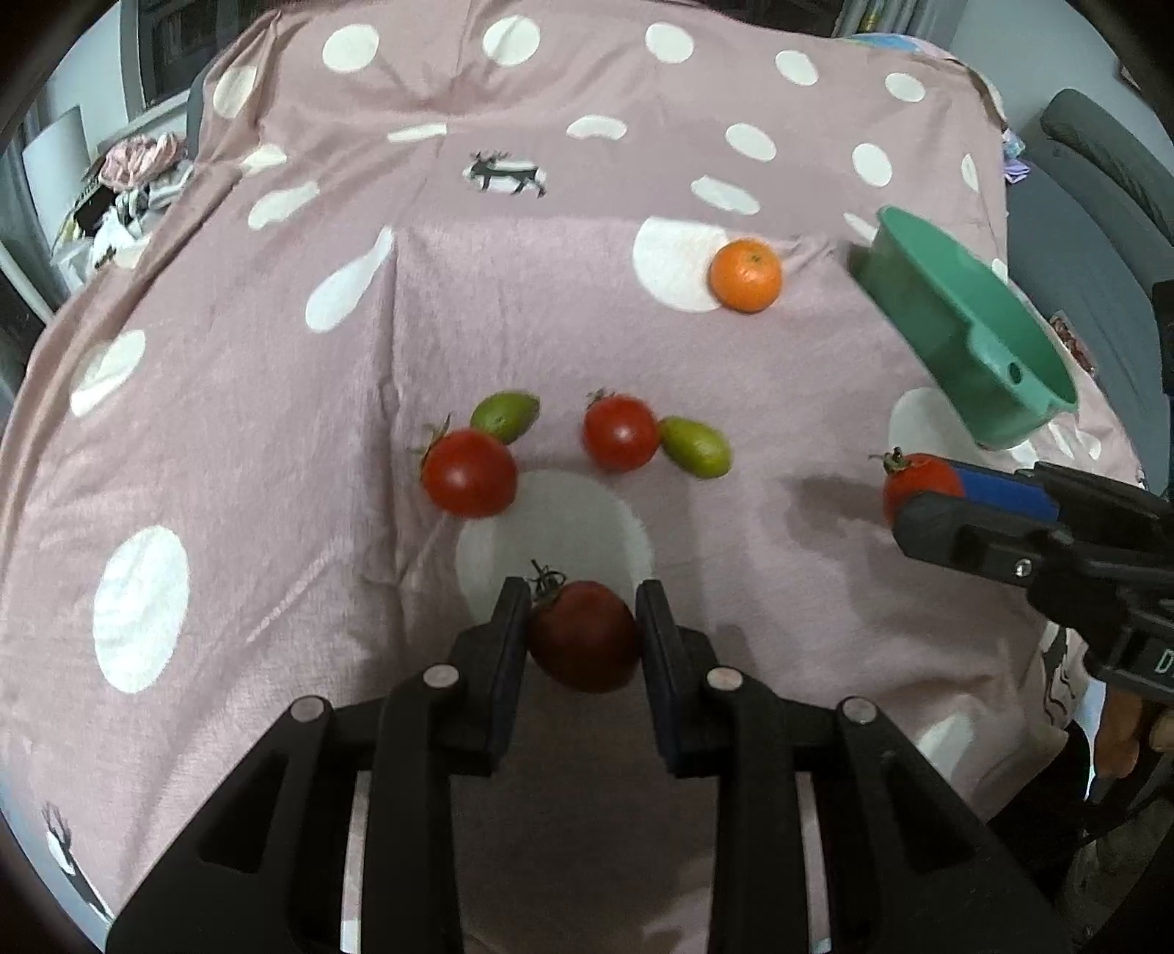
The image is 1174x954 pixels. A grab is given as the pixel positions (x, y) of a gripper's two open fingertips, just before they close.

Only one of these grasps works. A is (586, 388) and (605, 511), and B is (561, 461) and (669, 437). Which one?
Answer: A

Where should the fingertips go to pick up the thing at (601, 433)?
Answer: [[613, 520], [619, 382]]

